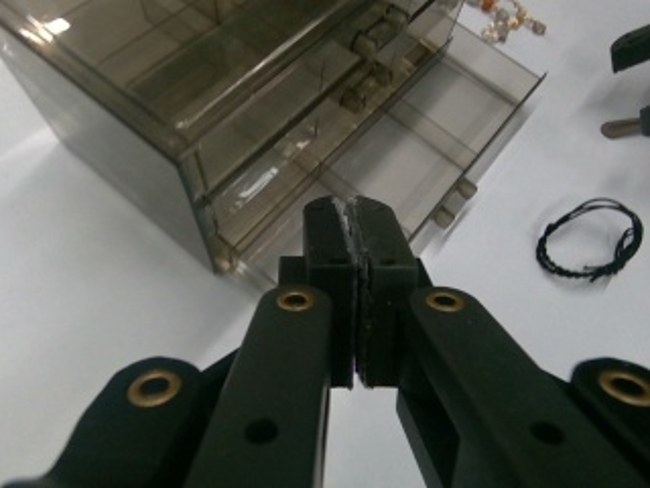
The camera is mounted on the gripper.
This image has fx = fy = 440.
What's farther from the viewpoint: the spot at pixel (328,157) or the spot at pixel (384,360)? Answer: The spot at pixel (328,157) lies farther out.
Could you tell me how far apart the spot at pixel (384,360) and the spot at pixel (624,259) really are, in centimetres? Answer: Somewhere around 23.5 cm.
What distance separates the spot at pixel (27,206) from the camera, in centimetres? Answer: Depth: 24.2 cm.
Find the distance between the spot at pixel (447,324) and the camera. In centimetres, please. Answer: 7.2 cm or so.
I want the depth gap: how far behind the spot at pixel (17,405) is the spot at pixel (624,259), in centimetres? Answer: The spot at pixel (624,259) is farther by 5.7 cm.
